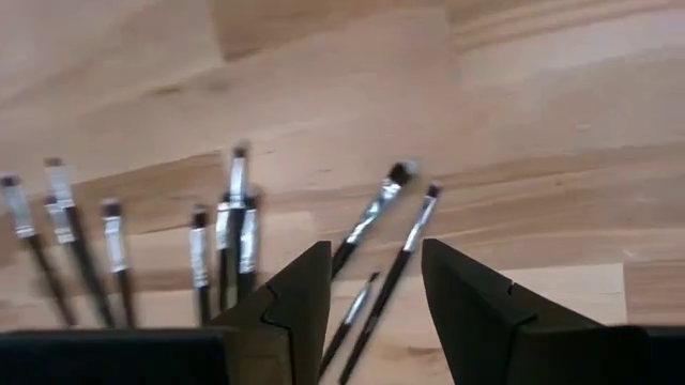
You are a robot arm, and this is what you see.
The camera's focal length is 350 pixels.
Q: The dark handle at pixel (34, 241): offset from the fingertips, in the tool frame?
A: Left 10.4 in / down 3.1 in / forward 5.8 in.
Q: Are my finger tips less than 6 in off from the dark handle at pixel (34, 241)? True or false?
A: False.
